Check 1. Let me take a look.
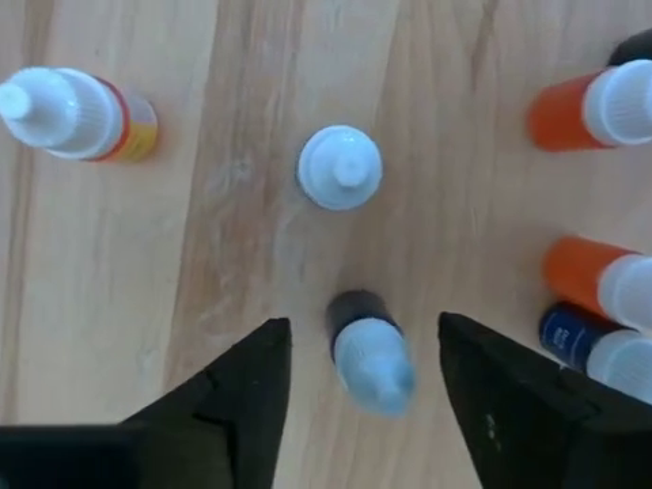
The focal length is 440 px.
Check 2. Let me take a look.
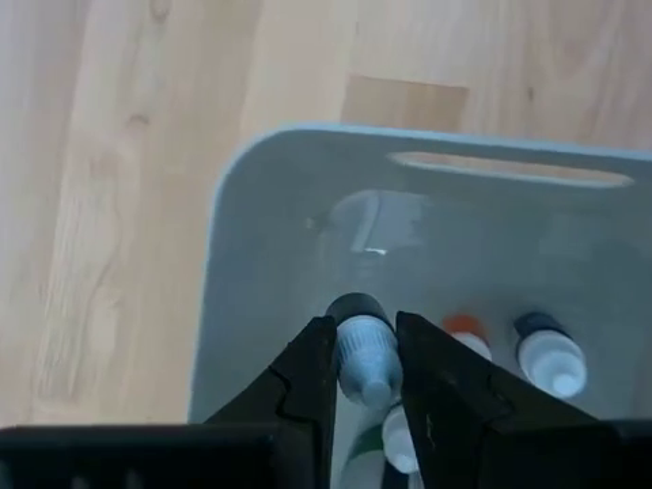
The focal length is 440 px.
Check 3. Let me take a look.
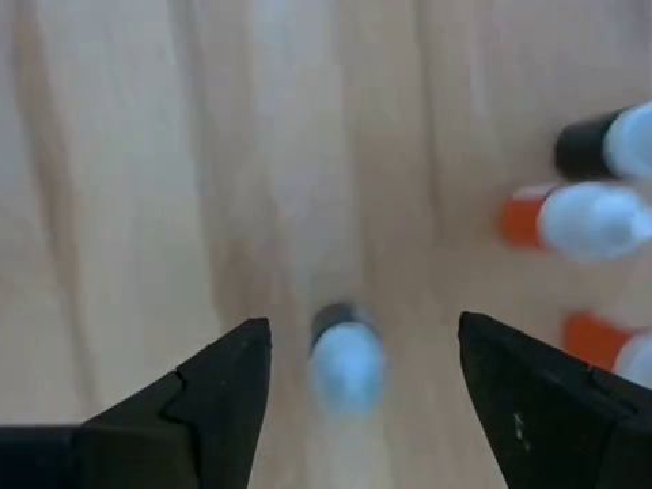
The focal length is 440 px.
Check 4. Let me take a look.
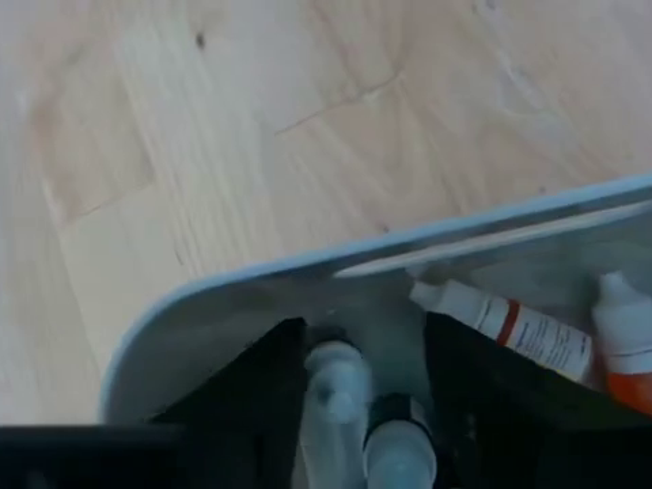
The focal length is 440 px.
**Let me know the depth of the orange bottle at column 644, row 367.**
10.5 centimetres

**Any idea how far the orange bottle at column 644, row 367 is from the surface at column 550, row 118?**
7.4 centimetres

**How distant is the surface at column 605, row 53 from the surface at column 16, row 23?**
21.9 centimetres

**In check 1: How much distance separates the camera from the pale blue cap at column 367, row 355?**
8.8 centimetres

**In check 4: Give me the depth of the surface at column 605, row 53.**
13.3 centimetres

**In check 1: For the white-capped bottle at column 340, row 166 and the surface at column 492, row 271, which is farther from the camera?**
The surface at column 492, row 271

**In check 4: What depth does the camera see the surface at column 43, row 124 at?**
17.3 centimetres

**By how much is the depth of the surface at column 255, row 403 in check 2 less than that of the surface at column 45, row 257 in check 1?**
5.5 centimetres

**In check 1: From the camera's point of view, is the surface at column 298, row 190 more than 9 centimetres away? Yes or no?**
Yes

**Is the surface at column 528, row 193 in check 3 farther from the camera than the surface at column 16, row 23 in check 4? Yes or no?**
No

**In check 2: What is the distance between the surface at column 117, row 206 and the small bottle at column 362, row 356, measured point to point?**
16.8 centimetres

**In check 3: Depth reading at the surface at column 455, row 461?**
13.5 centimetres

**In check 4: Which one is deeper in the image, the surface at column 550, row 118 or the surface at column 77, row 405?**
The surface at column 77, row 405

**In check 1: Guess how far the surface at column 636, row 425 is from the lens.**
5.5 centimetres

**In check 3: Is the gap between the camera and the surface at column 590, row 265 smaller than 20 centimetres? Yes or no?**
Yes

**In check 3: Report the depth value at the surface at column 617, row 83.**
12.7 centimetres

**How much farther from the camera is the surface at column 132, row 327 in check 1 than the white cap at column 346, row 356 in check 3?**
2.6 centimetres

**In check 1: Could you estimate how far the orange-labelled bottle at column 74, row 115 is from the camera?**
7.9 centimetres

